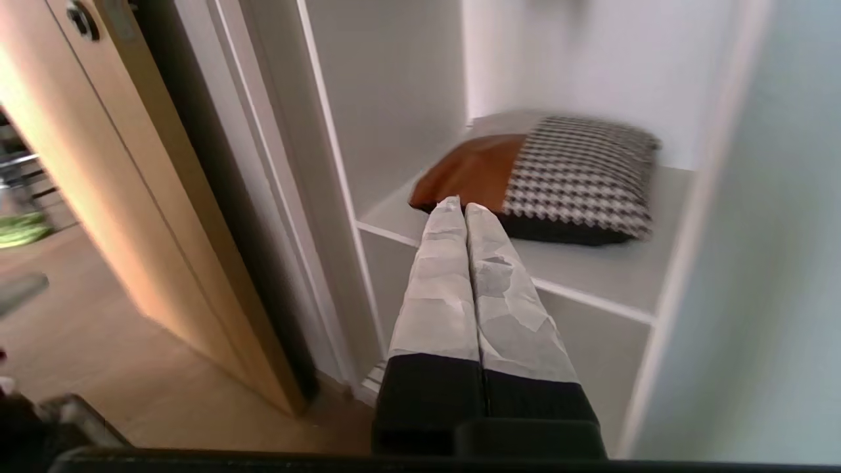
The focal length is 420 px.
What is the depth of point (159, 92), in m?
0.648
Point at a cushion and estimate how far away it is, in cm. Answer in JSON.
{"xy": [559, 176], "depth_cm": 72.7}
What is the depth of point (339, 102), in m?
0.759
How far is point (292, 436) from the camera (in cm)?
111.7
